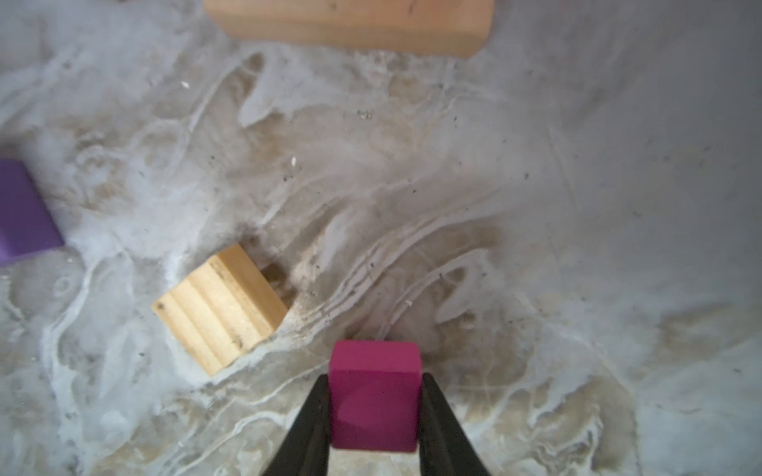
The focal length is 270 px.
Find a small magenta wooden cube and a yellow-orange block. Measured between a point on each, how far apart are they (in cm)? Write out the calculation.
Small magenta wooden cube: pixel (374, 371), depth ≈ 8.3 cm
Yellow-orange block: pixel (223, 309), depth ≈ 8.5 cm
Offset across the image ≈ 5.1 cm
Depth offset = 8.5 - 8.3 = 0.2 cm
Distance = sqrt(offset across the image^2 + depth offset^2) = sqrt(5.1^2 + 0.2^2) = 5.1 cm
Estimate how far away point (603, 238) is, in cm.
9.4
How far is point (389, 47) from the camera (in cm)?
8.0
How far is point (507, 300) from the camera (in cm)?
9.9
